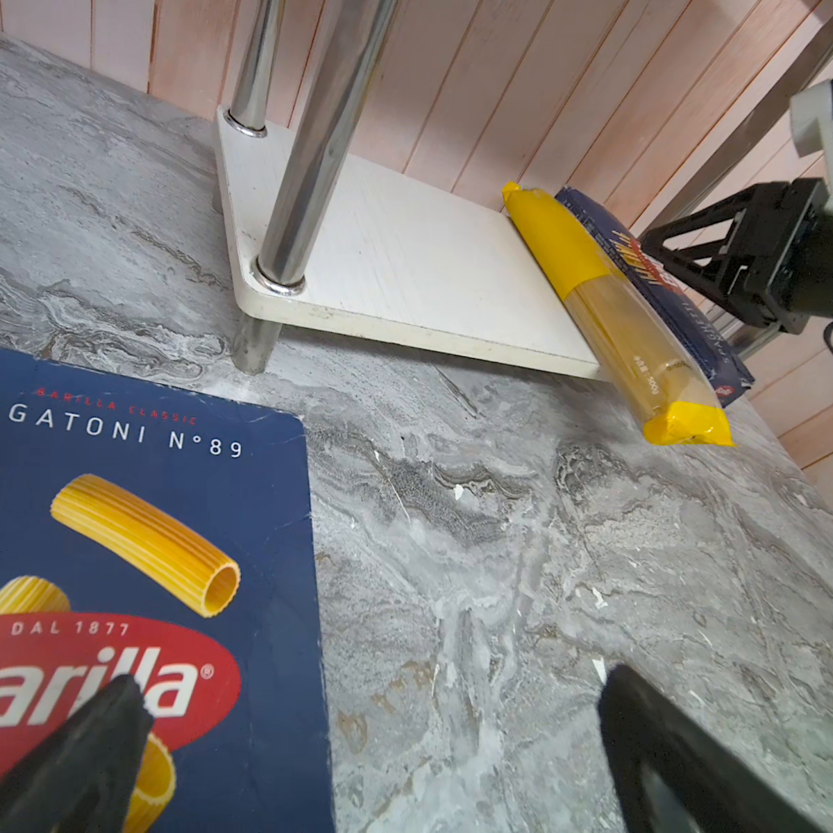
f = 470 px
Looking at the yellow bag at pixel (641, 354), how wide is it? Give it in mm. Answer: 59mm.
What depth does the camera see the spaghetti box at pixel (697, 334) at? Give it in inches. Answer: 16.2in.
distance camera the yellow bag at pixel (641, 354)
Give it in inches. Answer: 14.1in.
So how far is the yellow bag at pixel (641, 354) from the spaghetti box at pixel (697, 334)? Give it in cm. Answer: 10.1cm.
